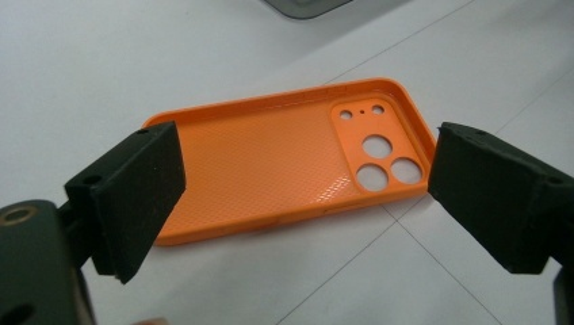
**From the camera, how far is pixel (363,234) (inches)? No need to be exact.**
6

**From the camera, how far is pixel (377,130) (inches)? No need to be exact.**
7

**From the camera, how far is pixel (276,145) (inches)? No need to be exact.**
6

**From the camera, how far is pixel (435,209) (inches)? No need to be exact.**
6

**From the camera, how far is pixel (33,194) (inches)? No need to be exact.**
6

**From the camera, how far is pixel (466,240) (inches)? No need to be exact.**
5

